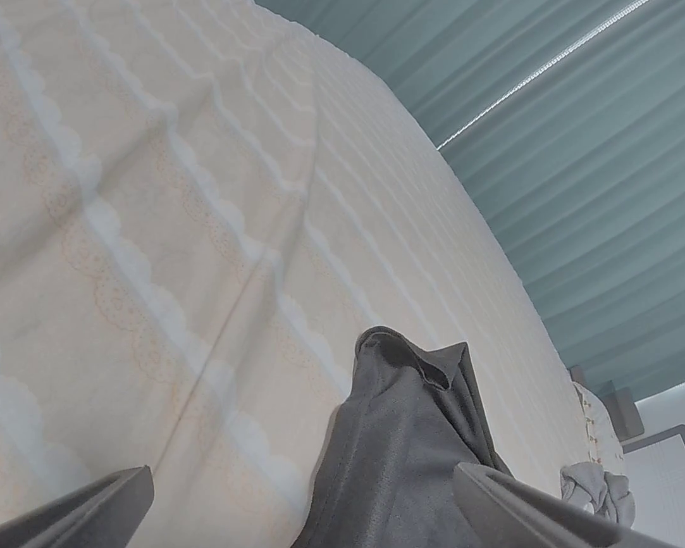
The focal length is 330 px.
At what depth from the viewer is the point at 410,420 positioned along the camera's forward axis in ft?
0.593

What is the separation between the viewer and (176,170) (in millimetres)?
182

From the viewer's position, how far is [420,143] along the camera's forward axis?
3.164ft

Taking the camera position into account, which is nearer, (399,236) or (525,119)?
(399,236)

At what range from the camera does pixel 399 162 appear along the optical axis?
59.3 centimetres

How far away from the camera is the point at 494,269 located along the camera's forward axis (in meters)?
0.821

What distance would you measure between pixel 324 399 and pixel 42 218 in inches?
6.72

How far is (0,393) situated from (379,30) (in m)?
1.822

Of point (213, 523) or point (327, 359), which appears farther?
point (327, 359)

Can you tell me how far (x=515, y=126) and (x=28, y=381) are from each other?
1677 mm

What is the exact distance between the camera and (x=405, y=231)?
415mm

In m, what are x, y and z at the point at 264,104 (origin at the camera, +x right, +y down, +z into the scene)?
(-0.075, -0.173, 0.310)

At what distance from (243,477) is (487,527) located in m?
0.100

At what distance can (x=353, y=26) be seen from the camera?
1436 millimetres

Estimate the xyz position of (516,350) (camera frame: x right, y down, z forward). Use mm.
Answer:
(349, 144, 609)

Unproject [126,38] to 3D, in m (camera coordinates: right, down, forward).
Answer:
(-0.171, -0.205, 0.209)

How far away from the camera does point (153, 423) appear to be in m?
0.106

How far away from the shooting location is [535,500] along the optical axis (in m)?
0.062

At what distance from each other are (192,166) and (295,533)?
21.6 centimetres

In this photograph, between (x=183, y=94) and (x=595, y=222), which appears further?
(x=595, y=222)

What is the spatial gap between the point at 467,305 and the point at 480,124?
124.7cm

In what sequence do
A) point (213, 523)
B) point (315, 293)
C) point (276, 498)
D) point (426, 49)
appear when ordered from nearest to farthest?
point (213, 523)
point (276, 498)
point (315, 293)
point (426, 49)

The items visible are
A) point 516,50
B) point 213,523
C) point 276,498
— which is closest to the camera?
point 213,523
